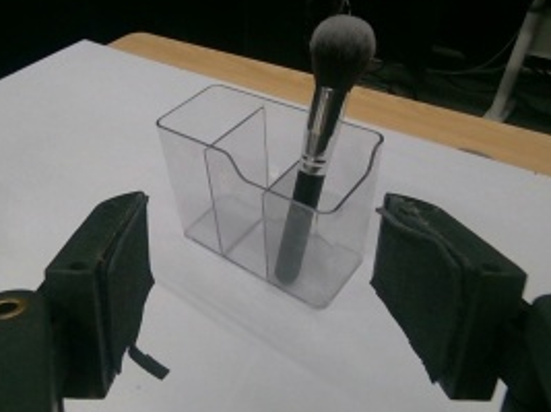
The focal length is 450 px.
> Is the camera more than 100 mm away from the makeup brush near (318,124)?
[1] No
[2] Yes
2
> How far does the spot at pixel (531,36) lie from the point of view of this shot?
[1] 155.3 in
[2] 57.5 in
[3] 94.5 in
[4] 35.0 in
2
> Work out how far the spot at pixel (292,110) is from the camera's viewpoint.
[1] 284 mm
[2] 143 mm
1
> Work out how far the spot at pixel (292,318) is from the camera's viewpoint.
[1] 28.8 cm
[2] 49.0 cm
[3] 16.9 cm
1
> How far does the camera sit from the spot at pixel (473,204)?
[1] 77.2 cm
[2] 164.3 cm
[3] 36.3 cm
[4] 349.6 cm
3
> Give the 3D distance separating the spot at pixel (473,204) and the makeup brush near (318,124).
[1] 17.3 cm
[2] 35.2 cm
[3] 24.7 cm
1
